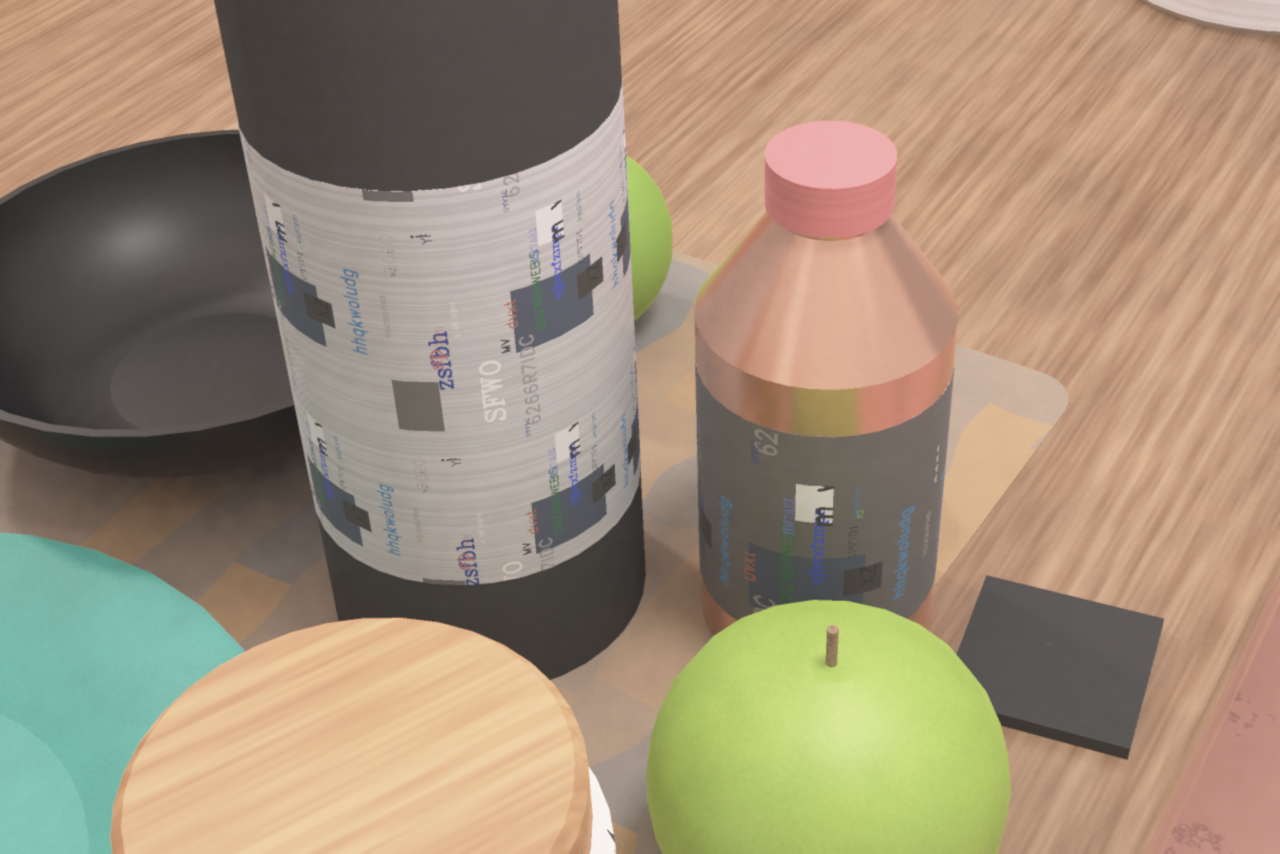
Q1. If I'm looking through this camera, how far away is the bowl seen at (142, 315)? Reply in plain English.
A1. The estimated depth of the bowl seen at (142, 315) from the camera is 612 mm.

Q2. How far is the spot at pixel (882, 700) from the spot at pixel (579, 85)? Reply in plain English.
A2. The spot at pixel (882, 700) and the spot at pixel (579, 85) are 144 mm apart.

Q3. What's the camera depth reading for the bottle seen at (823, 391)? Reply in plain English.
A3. The z-distance from the camera to the bottle seen at (823, 391) is 416 mm.

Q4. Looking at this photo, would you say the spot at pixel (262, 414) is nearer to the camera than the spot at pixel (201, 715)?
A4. No.

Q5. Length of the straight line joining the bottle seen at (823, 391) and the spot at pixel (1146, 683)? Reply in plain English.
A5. The vector from the bottle seen at (823, 391) to the spot at pixel (1146, 683) has a length of 127 mm.

